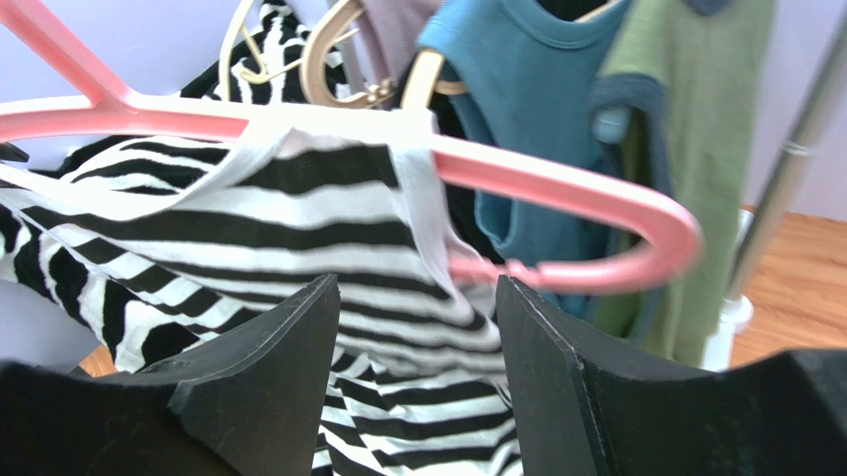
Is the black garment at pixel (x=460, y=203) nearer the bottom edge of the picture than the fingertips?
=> No.
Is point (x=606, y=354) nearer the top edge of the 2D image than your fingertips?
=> No.
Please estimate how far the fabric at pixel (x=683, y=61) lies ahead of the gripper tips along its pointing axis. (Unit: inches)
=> 6.0 in ahead.
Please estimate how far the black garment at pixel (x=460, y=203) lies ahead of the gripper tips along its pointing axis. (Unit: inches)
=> 8.1 in ahead.
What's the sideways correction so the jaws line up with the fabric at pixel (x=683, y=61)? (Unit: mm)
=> Approximately 154 mm to the right.
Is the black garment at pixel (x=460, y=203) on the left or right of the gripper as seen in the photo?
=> Right, I think.
